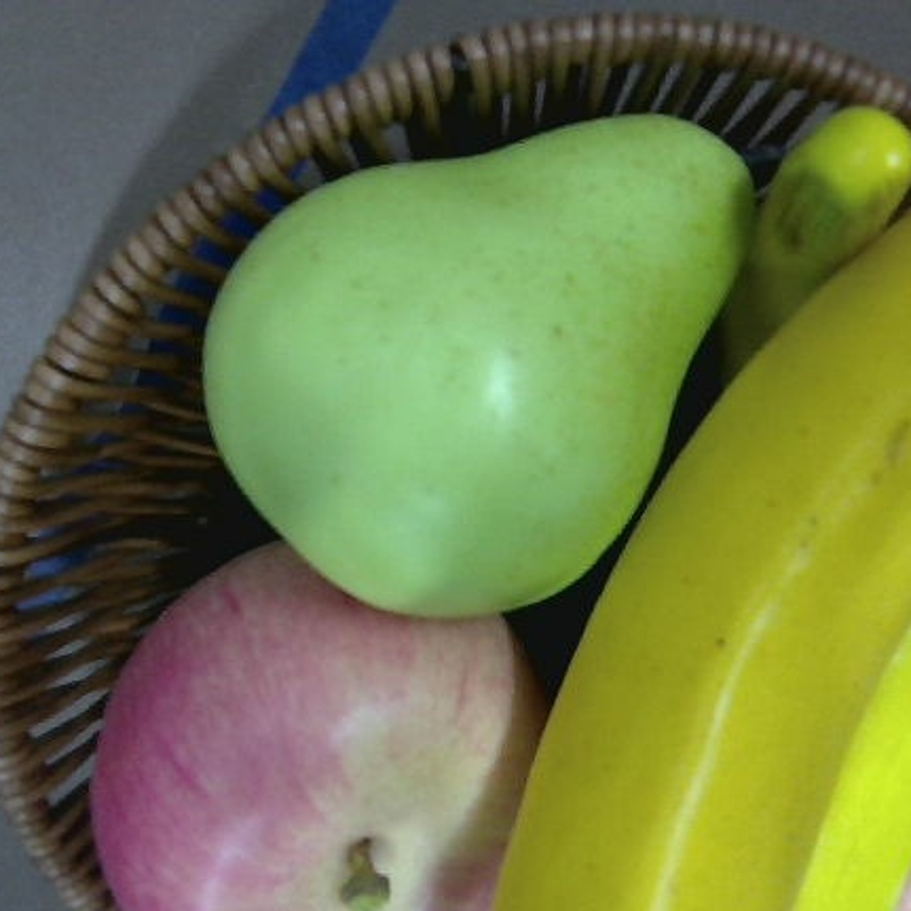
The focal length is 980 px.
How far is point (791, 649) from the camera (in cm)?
11.1
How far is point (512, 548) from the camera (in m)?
0.135
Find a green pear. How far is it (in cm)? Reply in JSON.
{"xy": [453, 343], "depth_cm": 12.5}
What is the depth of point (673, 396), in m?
0.145
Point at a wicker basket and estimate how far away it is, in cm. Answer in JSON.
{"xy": [110, 506], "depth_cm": 17.4}
